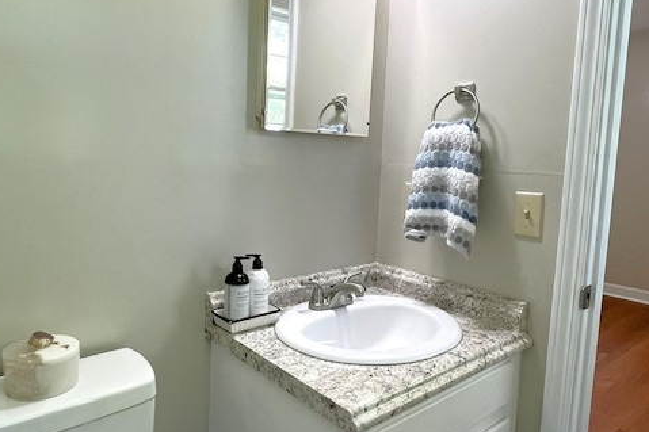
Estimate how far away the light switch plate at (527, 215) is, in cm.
118.9
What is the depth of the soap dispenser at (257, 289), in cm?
117.9
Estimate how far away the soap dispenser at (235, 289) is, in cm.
114.6
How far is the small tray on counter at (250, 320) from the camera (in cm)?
116.6
